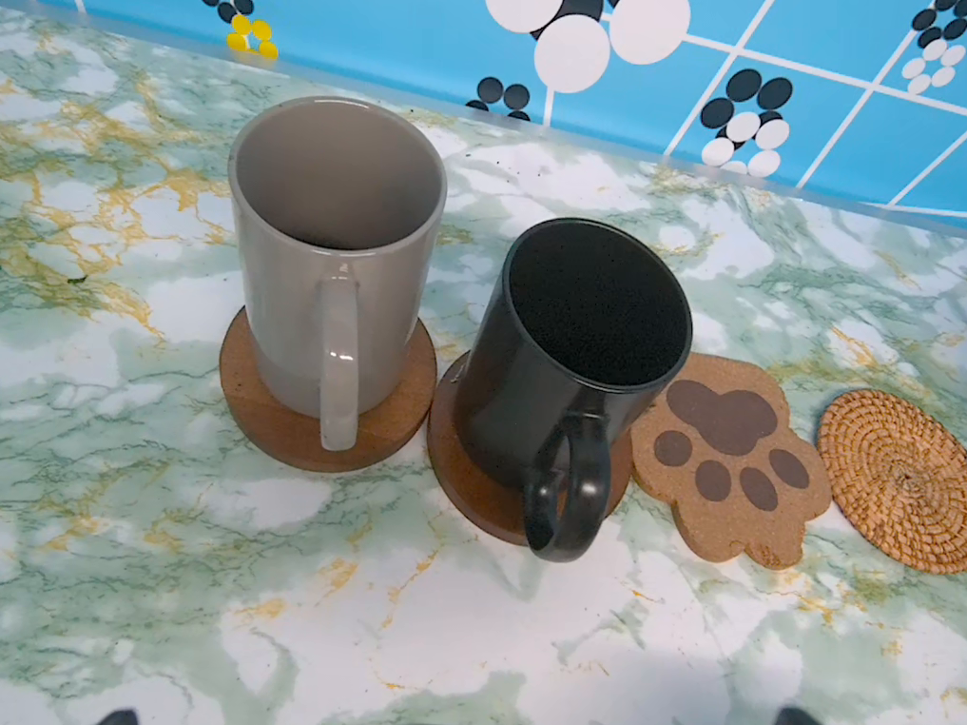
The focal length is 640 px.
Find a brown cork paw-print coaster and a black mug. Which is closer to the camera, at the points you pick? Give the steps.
Brown cork paw-print coaster: pixel (726, 461), depth ~ 35.3 cm
Black mug: pixel (574, 327), depth ~ 31.6 cm
Comparison: 31.6 < 35.3
Closer: black mug
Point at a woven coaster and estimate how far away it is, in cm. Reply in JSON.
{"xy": [910, 490], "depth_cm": 37.0}
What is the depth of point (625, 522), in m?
0.33
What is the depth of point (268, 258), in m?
0.23
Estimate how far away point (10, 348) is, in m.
0.31
